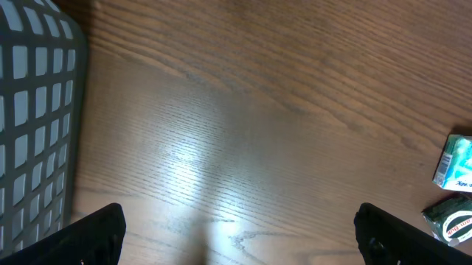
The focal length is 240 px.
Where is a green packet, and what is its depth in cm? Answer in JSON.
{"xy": [453, 176], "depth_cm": 32.6}
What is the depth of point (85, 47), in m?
0.27
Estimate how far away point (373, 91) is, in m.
0.31
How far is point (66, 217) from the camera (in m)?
0.33
